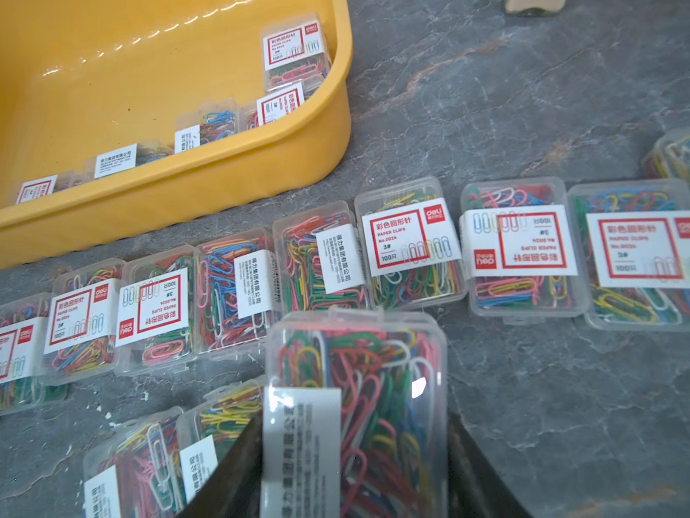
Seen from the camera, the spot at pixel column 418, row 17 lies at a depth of 245mm.
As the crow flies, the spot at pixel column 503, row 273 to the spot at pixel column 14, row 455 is 323mm.
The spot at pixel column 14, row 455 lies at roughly 199mm from the camera.
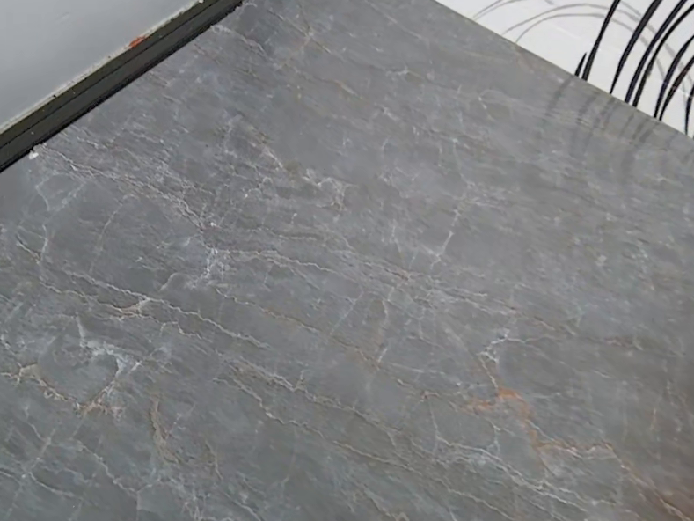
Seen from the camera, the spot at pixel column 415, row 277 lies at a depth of 316mm.
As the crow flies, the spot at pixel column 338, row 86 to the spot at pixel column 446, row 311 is 168mm.
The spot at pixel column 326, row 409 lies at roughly 253mm from the camera.
